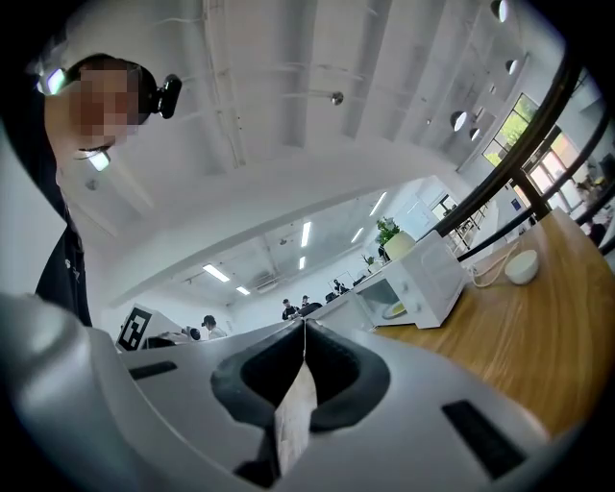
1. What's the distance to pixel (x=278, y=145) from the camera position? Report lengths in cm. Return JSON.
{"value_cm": 226.3}
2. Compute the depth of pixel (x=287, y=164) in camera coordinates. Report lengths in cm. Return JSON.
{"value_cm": 214.5}
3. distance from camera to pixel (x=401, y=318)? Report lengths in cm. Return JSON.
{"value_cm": 50.1}
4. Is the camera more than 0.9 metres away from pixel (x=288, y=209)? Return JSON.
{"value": true}
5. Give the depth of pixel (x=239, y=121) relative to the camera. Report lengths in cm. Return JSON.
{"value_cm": 149.8}
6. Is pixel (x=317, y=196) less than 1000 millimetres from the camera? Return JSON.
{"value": false}
